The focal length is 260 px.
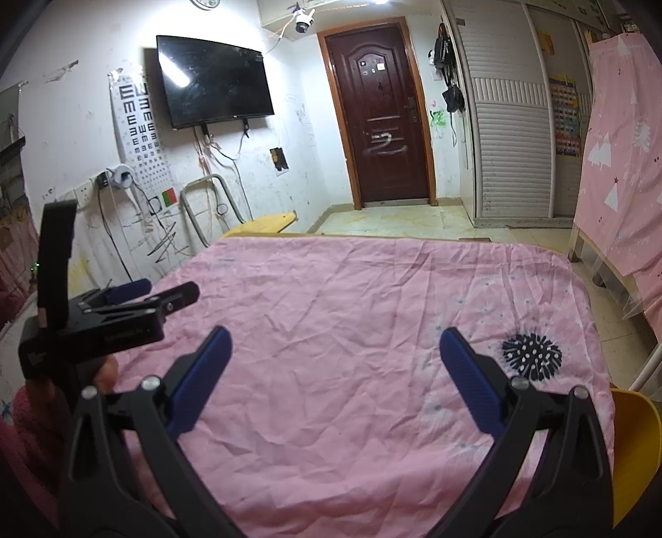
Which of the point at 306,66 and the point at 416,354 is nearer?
the point at 416,354

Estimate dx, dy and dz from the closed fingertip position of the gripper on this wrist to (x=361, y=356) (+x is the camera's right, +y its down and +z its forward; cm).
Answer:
(1.8, 3.5, 5.3)

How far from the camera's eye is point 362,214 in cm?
264.5

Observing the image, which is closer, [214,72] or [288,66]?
[214,72]

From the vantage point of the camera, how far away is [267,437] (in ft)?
0.43

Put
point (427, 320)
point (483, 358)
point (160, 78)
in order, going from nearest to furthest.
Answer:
point (483, 358) < point (427, 320) < point (160, 78)

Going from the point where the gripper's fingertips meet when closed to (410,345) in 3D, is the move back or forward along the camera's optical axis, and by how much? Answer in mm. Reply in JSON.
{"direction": "forward", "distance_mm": 52}

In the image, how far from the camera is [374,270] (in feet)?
0.92

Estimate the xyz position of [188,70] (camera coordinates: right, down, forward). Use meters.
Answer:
(-0.743, -0.962, 0.852)

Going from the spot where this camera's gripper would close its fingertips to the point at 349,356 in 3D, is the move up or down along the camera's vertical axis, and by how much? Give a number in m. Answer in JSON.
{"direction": "down", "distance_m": 0.036}

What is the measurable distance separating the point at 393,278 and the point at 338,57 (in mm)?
2751

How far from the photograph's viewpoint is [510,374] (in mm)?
130

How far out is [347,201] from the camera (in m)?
2.82

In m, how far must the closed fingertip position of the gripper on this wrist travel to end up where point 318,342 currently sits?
0.08

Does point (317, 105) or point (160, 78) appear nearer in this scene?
point (160, 78)

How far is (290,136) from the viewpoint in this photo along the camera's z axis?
2044mm

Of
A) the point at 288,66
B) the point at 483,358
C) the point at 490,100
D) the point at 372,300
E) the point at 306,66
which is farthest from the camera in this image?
the point at 306,66

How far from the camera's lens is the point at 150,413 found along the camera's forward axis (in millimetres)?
48

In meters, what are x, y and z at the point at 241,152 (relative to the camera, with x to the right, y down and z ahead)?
(-0.600, -0.694, 1.444)

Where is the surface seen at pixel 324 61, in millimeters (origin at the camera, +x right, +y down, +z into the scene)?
(-112, -2054, 2021)

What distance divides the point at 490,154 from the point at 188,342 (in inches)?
83.04

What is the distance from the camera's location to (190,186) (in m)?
1.08

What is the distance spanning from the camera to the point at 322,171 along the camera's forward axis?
268.7 cm

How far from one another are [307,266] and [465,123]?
1.99 m

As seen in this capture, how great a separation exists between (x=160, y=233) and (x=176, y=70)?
80.9 cm

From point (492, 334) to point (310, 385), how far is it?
14.5 centimetres

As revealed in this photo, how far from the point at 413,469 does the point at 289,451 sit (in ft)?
0.24
